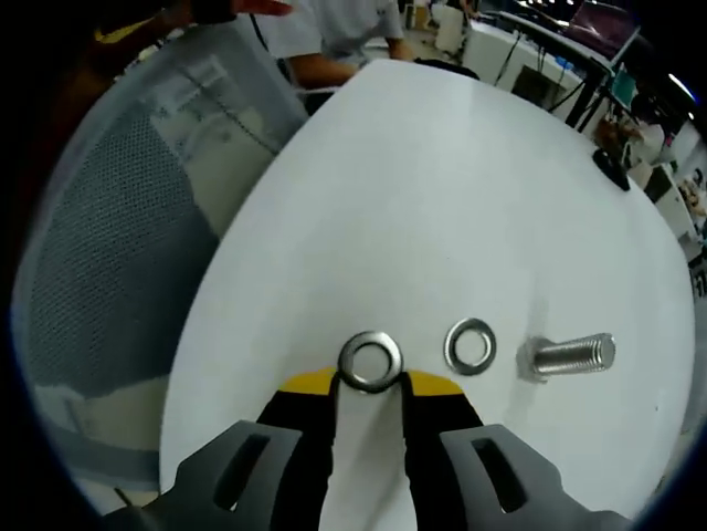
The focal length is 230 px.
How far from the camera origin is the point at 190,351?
0.125 m

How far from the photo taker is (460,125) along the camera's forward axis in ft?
0.668

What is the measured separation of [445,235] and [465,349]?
7.6cm

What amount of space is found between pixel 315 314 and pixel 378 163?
12.9 centimetres

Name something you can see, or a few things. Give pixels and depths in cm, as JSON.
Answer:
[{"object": "outer steel washer", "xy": [370, 362], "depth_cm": 12.4}]

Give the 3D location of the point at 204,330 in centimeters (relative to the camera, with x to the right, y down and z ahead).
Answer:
(-10.9, 4.2, 13.1)

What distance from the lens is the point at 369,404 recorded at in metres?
0.115

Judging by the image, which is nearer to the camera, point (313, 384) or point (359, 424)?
point (313, 384)

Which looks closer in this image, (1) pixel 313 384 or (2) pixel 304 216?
(1) pixel 313 384

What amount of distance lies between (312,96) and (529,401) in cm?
67.4

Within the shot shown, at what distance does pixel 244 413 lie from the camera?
11.1 centimetres

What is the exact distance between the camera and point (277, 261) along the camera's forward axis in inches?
5.83

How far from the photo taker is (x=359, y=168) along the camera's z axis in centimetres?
17.6

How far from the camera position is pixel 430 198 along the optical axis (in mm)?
164

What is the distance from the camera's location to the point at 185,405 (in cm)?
11.0

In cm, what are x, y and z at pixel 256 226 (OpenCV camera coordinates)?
(-7.8, -3.2, 15.9)

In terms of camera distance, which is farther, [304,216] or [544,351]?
[304,216]

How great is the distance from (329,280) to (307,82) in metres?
0.578
